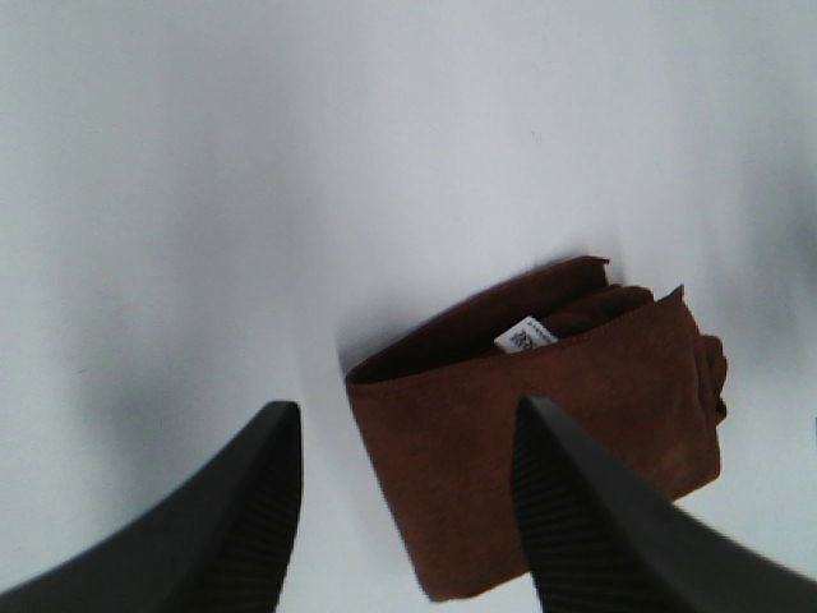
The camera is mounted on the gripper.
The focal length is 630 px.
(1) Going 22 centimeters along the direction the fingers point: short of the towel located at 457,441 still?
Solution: no
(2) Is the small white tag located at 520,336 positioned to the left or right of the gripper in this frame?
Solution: right
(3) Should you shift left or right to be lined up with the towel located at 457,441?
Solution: right
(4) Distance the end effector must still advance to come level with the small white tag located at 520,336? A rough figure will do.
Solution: 17 centimeters
